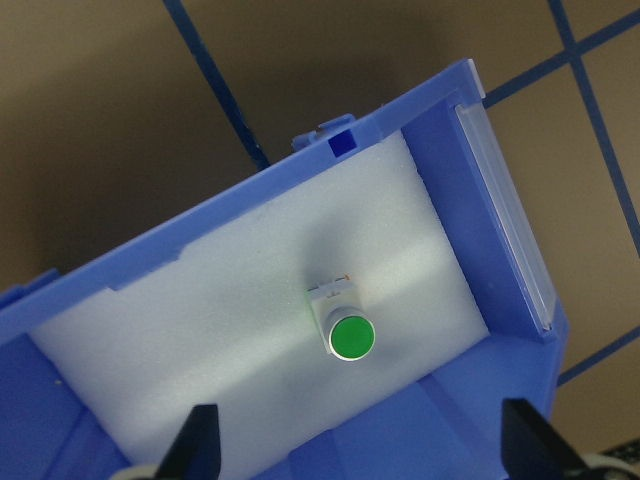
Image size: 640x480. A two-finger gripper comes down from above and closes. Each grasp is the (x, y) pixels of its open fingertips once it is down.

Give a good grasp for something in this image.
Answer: [[299, 325], [375, 303]]

